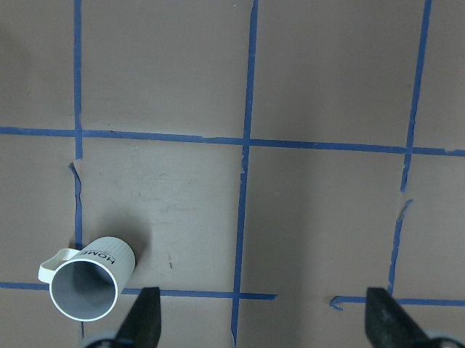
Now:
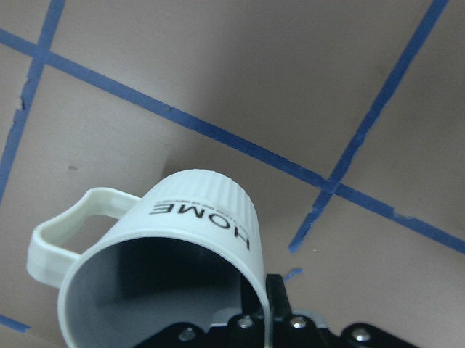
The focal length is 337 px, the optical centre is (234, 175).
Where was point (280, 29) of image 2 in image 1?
[357, 87]
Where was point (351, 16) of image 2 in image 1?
[386, 69]
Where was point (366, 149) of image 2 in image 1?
[418, 125]
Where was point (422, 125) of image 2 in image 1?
[439, 103]
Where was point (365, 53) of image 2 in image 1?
[399, 82]
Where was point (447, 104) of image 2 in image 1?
[447, 90]
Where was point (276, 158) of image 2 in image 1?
[377, 147]
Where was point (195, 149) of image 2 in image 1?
[336, 159]
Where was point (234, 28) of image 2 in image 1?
[335, 95]
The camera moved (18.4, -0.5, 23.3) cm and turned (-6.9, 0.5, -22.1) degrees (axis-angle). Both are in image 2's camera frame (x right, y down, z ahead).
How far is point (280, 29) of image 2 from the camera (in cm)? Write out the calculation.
Same point in image 1: (357, 87)
Lens distortion: small
Without the rotation = (357, 87) rotated by (6.9, -0.5, 22.1) degrees = (390, 98)
Parallax in x = 390 - 280 = 110 px
Pixels from centre = 390 - 234 = 156 px
Depth = (focal length × move right - pixels from centre × move ahead) / parallax = (337 × 18.4 - 156 × 23.3) / 110 = (6200.8 - 3634.8) / 110 = 2566 / 110 = 23.3 cm
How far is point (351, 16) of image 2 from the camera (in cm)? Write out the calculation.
Same point in image 1: (386, 69)
Lens distortion: small
Without the rotation = (386, 69) rotated by (6.9, -0.5, 22.1) degrees = (425, 92)
Parallax in y = 92 - 16 = 76 px
Pixels from centre = 92 - 175 = -83 px
Depth = (focal length × move down - pixels from centre × move ahead) / parallax = (337 × (-0.5) - (-83) × 23.3) / 76 = (-168.5 - (-1933.9)) / 76 = 1765.4 / 76 = 23.2 cm
